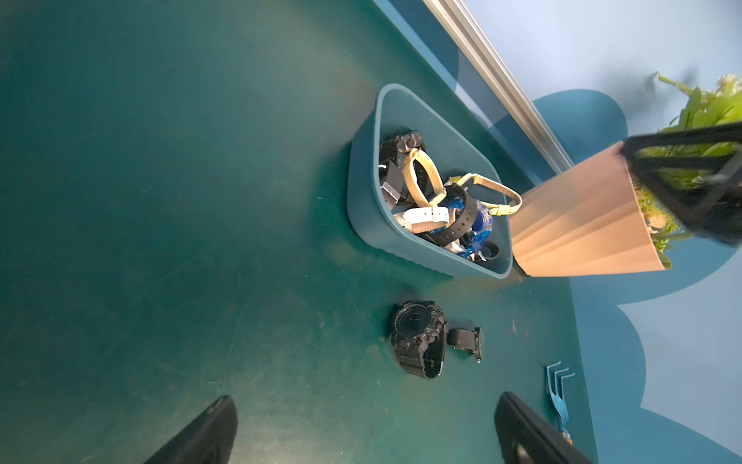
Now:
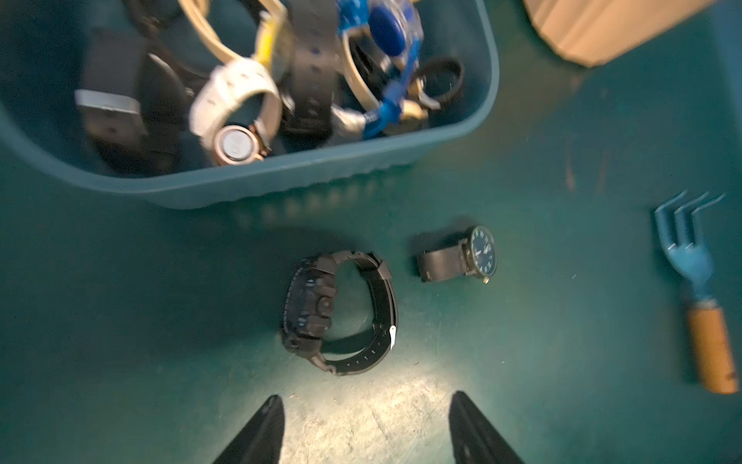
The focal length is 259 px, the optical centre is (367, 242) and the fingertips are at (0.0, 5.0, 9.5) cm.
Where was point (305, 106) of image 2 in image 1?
[447, 233]
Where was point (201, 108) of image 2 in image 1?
[417, 212]
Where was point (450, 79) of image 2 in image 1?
[489, 252]
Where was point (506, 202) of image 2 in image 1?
[487, 323]
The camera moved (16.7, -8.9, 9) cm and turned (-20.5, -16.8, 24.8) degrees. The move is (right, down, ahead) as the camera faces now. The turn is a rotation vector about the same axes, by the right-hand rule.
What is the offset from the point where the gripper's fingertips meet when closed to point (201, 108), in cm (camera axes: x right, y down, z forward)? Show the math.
Same point in image 1: (417, 212)
Lens distortion: small
Corrected for the turn = (417, 212) rotated by (20.5, 16.8, -24.8) degrees = (469, 59)
Disparity in x = 469 - 201 = 268 px
Pixels from centre = 469 - 367 = 102 px
Depth = (focal length × move right - pixels from centre × move ahead) / disparity = (259 × 16.7 - 102 × 9) / 268 = (4325.3 - 918) / 268 = 3407.3 / 268 = 12.7 cm
Right of the camera ≈ -8.2 cm
Down from the camera ≈ -6.2 cm
From the fingertips = (right, down, depth) - fingertips = (-8.2, -6.2, 12.7) - (0.0, 5.0, 9.5) = (-8.2, -11.2, 3.2) cm
If I closed now, would that point be between the fingertips? no
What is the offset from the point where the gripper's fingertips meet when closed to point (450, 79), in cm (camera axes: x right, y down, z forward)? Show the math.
Same point in image 1: (489, 252)
Lens distortion: small
Corrected for the turn = (489, 252) rotated by (20.5, 16.8, -24.8) degrees = (585, 57)
Disparity in x = 585 - 450 = 135 px
Pixels from centre = 585 - 367 = 218 px
Depth = (focal length × move right - pixels from centre × move ahead) / disparity = (259 × 16.7 - 218 × 9) / 135 = (4325.3 - 1962) / 135 = 2363.3 / 135 = 17.5 cm
Right of the camera ≈ 5.7 cm
Down from the camera ≈ -10.3 cm
From the fingertips = (right, down, depth) - fingertips = (5.7, -10.3, 17.5) - (0.0, 5.0, 9.5) = (5.7, -15.3, 8.0) cm
If I closed now, would that point be between the fingertips? no
